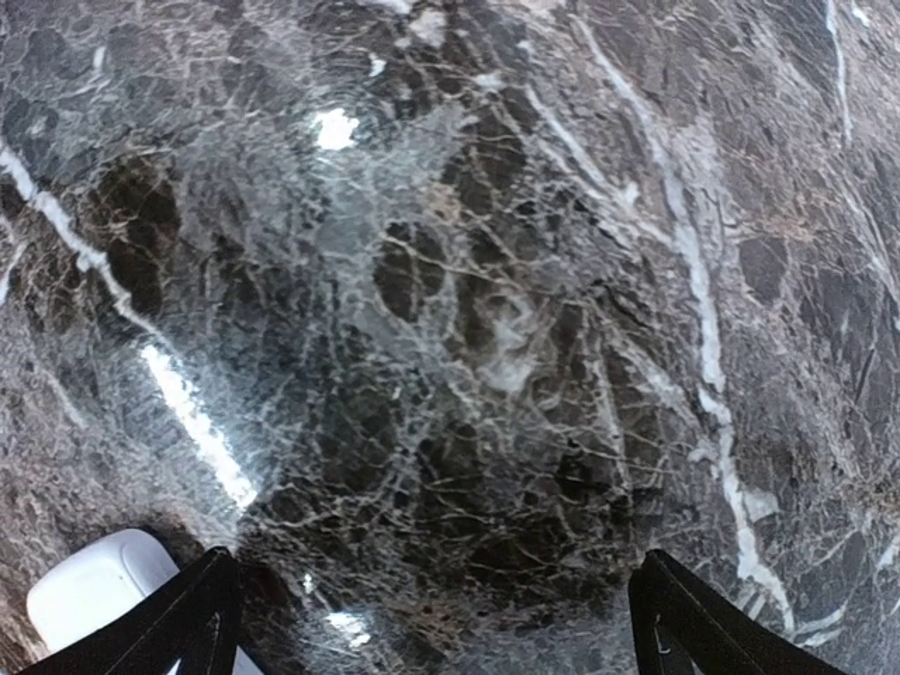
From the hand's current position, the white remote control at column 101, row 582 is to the left.
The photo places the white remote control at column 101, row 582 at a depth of 3.2 inches.
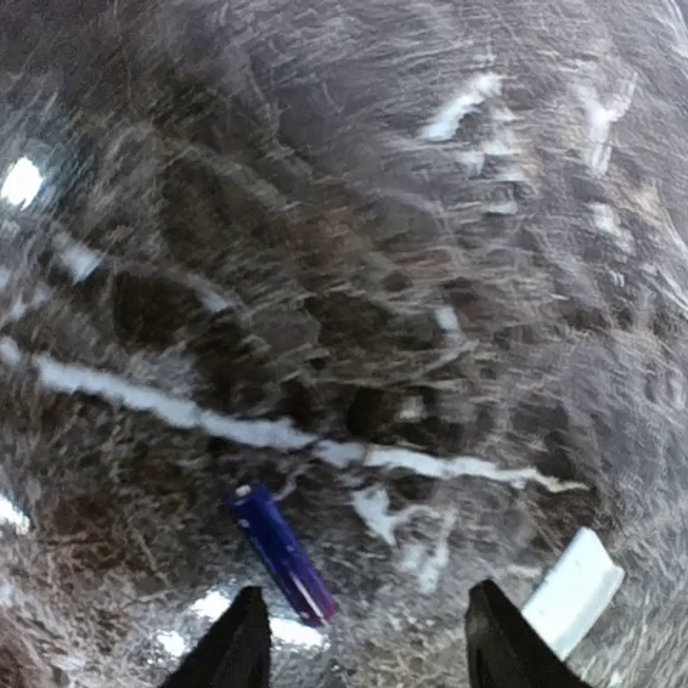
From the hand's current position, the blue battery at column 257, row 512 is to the left.
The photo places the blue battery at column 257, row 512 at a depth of 4.3 inches.
